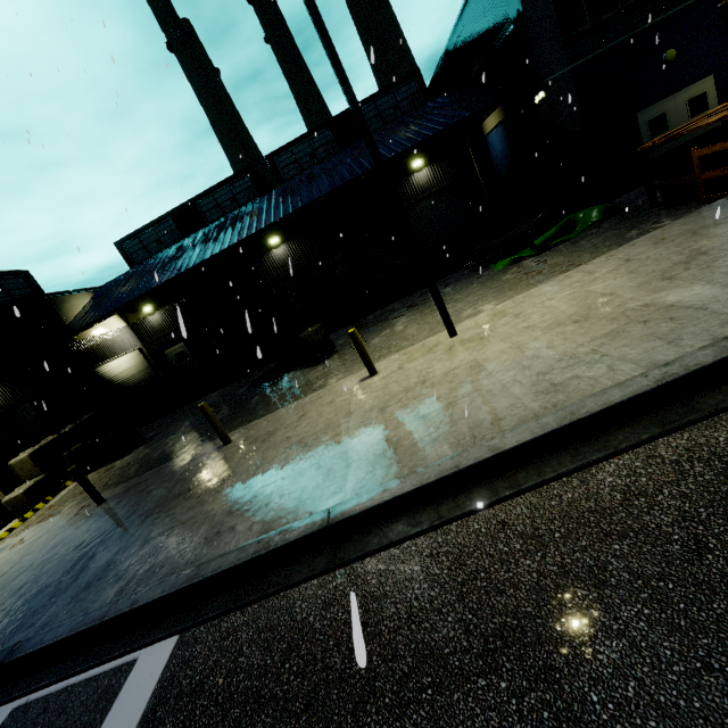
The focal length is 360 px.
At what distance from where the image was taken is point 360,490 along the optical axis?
15.4ft

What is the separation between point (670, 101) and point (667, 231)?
1068cm

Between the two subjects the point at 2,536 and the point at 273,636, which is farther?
the point at 2,536

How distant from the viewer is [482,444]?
4.32m

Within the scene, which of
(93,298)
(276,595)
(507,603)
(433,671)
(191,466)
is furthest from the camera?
(93,298)

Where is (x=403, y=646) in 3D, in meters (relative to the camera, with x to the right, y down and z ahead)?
(0.32, 2.29, 2.95)

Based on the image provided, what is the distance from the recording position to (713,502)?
284 centimetres

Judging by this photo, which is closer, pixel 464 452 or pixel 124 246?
pixel 464 452

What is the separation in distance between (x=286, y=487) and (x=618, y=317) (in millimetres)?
5754

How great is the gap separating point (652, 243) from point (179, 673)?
35.0 feet

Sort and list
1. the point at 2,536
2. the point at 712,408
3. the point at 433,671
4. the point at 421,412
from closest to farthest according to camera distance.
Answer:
the point at 433,671, the point at 712,408, the point at 421,412, the point at 2,536

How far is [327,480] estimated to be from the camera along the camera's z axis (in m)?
5.29

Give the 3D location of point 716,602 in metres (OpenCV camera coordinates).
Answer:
(2.23, 1.51, 2.30)

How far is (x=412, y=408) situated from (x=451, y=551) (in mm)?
2736

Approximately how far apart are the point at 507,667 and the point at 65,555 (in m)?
8.81

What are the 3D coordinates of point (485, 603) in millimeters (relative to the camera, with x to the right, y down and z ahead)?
(984, 1945, 2957)

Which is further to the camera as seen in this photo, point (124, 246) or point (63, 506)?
point (124, 246)

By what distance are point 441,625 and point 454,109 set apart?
64.7 ft

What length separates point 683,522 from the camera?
281 centimetres

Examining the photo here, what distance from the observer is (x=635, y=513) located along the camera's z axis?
3045mm

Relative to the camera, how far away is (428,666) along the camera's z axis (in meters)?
2.74

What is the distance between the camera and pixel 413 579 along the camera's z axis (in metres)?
3.47

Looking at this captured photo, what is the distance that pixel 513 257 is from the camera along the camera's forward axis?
12.7 m
